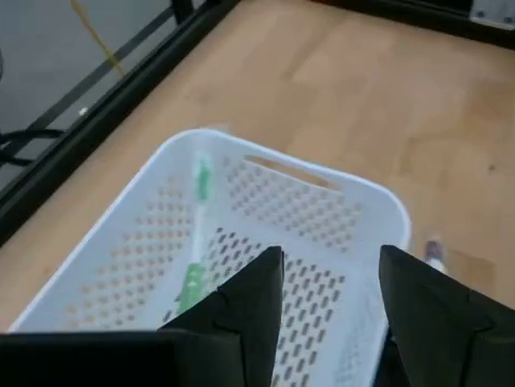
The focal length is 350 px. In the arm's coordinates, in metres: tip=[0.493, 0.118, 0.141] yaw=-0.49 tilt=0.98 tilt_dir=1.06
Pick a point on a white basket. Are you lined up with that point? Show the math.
White basket: pixel (330, 220)
Going straight down, the gripper lands at: (307, 354)
Offset right in the image ≈ 0.014 m
Offset up in the image ≈ 0.072 m
Image right, in the arm's axes = (cos(yaw), sin(yaw)) = (cos(-0.49), sin(-0.49)) = (0.882, -0.471)
Image up, in the arm's axes = (-sin(yaw), cos(yaw)) = (0.471, 0.882)
Move = offset right · image right + offset up · image up = 0.014 · (0.882, -0.471) + 0.072 · (0.471, 0.882) = (0.046, 0.057) m
New position = tip + move = (0.493, 0.118) + (0.046, 0.057) = (0.539, 0.175) m
Length of the move = √(0.046² + 0.057²) = 0.073 m
Lined up (within 0.02 m)? 0.073 ≥ 0.02, so no
